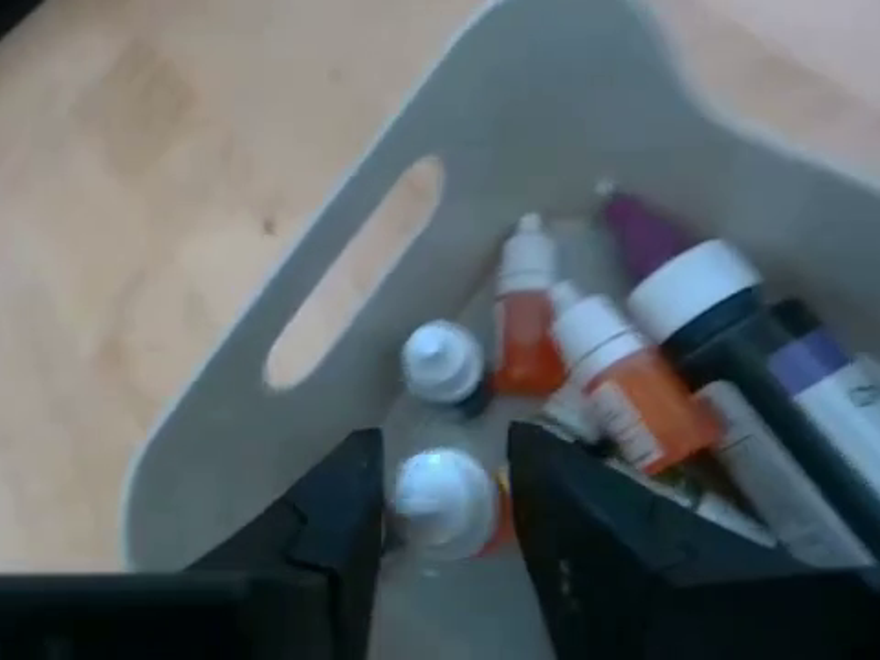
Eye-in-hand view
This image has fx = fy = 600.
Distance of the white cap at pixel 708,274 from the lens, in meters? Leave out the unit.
0.128
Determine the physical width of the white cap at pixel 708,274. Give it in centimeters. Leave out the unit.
1.4
